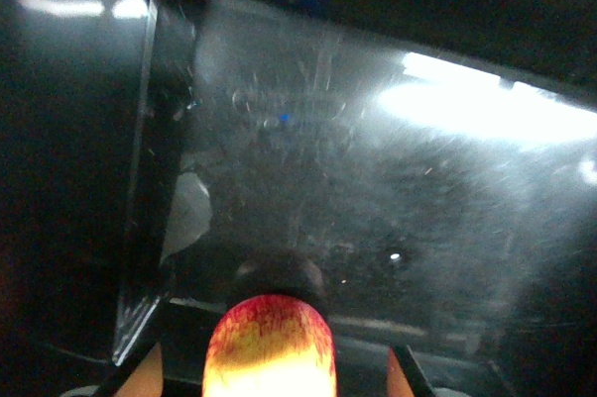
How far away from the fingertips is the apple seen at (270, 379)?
0.006 m

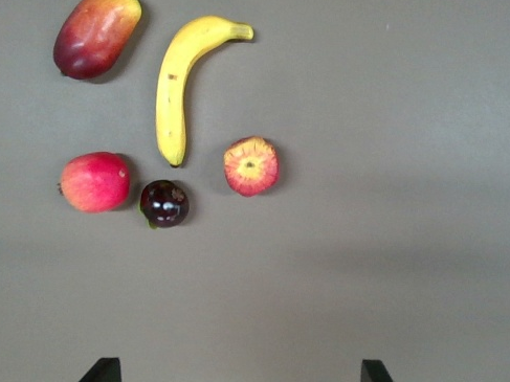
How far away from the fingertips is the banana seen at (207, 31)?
0.426 m

